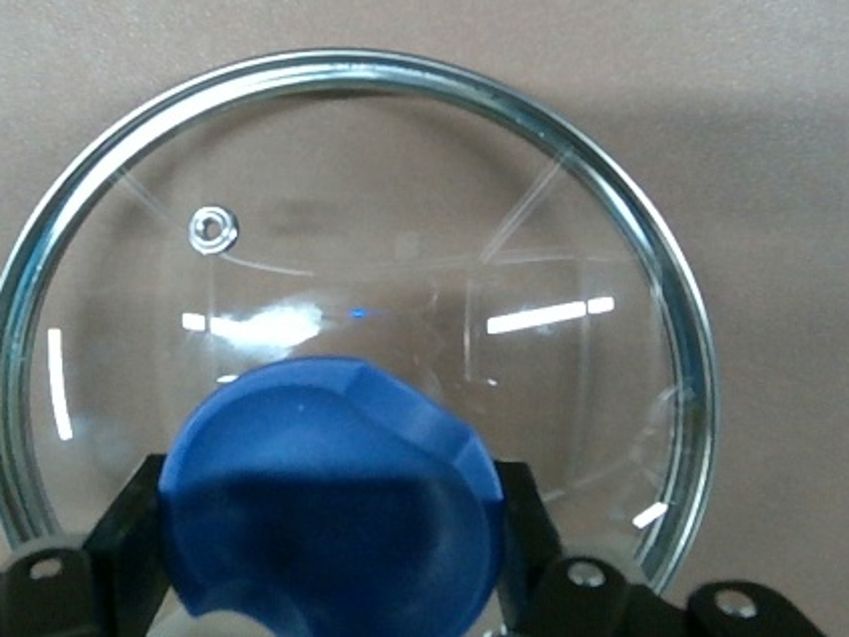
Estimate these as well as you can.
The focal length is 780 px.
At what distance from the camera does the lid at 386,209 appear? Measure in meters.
0.198 m.

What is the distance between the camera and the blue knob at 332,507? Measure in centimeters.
12.8 cm.

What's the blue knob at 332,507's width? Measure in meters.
0.057 m.

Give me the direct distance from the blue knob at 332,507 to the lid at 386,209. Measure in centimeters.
8.8 cm.

